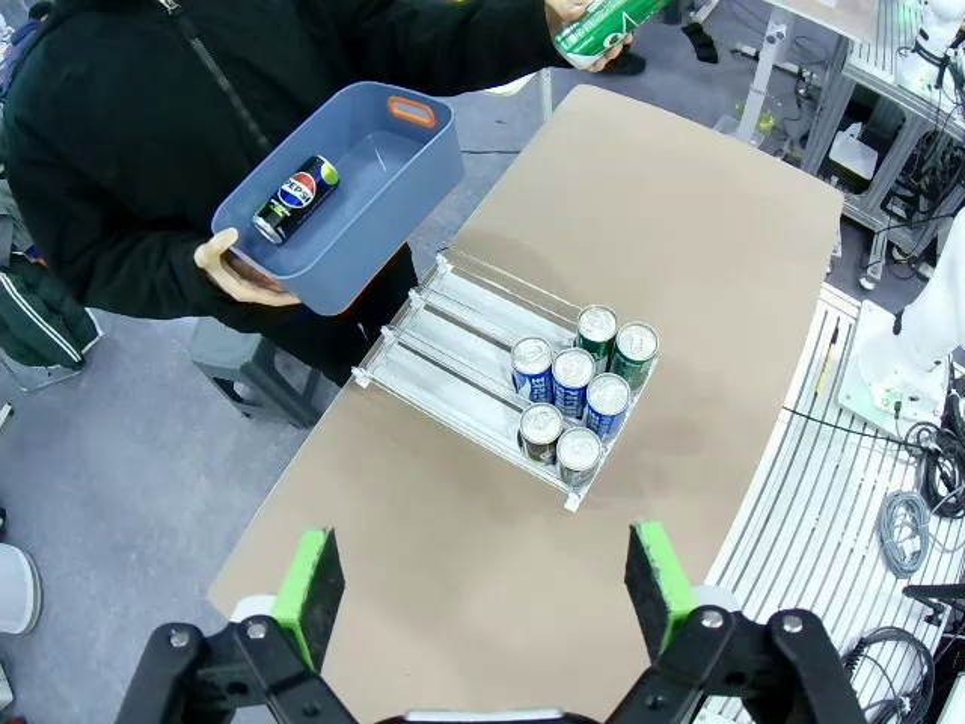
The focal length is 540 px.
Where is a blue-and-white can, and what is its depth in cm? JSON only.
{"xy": [608, 392], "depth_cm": 61.6}
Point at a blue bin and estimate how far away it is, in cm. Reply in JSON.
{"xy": [389, 142], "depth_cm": 69.3}
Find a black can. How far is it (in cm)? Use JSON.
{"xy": [312, 181], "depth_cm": 62.6}
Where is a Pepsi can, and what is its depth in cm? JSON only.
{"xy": [575, 365], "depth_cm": 63.4}
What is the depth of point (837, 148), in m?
1.67
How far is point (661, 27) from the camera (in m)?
2.46
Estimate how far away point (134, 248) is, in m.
0.59
